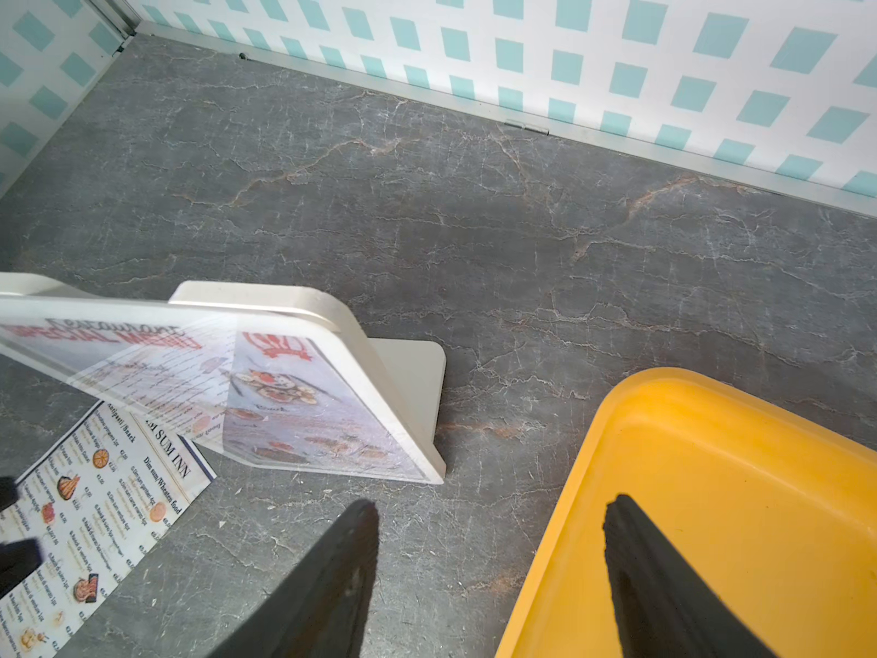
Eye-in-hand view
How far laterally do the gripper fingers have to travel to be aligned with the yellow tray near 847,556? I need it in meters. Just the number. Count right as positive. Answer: +0.245
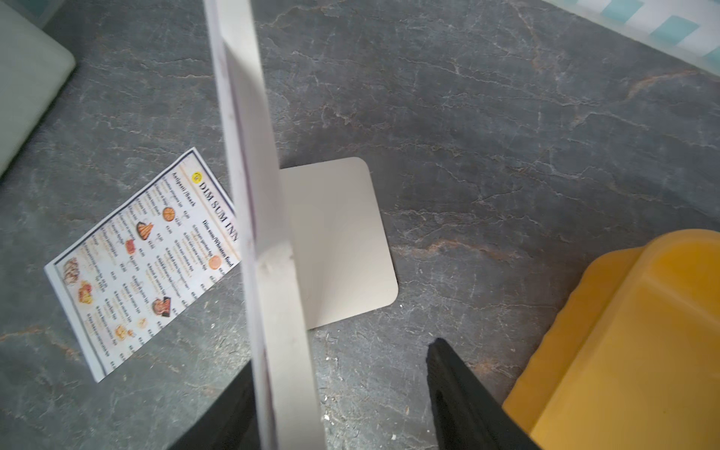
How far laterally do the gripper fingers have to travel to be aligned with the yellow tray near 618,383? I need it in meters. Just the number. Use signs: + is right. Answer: +0.239
